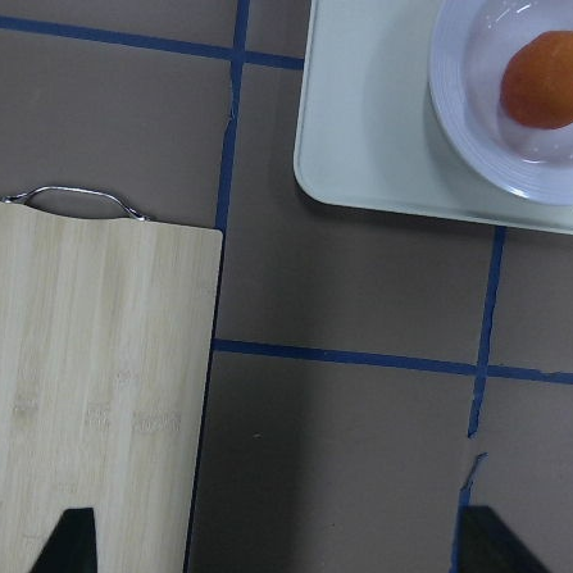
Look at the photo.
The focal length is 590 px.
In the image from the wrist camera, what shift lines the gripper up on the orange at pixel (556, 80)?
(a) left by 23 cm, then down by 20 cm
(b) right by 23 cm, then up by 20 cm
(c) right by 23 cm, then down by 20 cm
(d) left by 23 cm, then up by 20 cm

(b)

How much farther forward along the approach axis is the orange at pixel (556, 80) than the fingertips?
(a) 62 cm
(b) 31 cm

(b)

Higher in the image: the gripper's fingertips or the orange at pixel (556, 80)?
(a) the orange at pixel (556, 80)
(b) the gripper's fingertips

(a)

